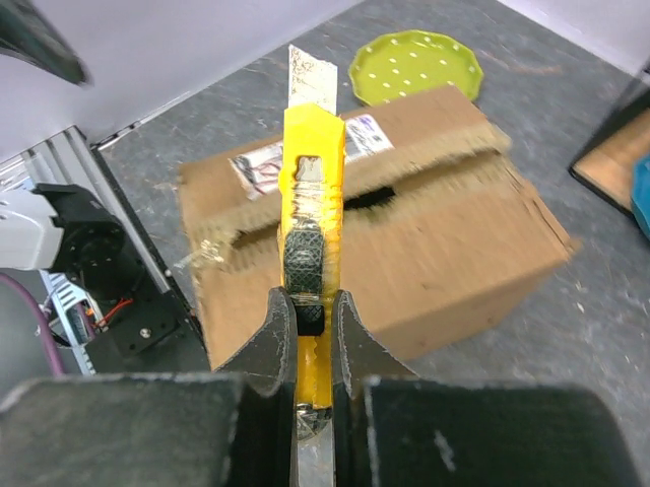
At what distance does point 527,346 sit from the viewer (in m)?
0.422

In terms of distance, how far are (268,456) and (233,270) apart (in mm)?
236

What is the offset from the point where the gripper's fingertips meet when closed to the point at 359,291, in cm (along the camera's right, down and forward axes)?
(2.6, 1.1, 12.2)

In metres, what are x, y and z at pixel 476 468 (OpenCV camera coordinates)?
(0.012, 0.017, 0.030)

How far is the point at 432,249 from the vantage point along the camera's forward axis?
0.923 feet

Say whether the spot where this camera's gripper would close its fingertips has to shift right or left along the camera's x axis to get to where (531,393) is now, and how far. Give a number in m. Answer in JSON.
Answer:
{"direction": "right", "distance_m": 0.020}

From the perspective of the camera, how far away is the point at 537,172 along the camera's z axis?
0.522 metres

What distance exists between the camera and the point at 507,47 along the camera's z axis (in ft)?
2.093

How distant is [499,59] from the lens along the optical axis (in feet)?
2.053

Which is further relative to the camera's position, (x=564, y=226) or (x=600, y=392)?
(x=564, y=226)

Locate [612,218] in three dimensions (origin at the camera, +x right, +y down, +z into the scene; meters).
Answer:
(0.356, -0.032, 0.482)

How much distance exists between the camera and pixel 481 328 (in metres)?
0.414

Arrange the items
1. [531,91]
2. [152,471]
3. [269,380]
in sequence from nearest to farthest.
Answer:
[152,471] → [269,380] → [531,91]

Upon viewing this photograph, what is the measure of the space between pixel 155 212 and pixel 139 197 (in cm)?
4.0

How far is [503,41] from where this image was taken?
25.39 inches

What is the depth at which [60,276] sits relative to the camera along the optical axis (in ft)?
1.677

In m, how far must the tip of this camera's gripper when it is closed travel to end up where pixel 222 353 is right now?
0.135

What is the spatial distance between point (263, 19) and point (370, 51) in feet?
0.733

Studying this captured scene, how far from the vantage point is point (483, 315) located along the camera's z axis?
34.5 centimetres

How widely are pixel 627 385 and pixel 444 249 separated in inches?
11.26

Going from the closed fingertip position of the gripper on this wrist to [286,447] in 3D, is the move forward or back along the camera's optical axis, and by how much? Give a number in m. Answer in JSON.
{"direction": "back", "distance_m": 0.092}

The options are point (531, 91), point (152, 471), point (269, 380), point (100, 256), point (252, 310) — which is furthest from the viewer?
point (531, 91)

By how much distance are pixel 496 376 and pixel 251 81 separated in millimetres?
559

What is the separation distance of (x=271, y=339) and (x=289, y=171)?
0.214ft

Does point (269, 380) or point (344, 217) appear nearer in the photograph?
point (269, 380)

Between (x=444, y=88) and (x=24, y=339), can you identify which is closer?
(x=444, y=88)

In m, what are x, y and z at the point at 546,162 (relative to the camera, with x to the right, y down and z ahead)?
(0.300, -0.110, 0.528)
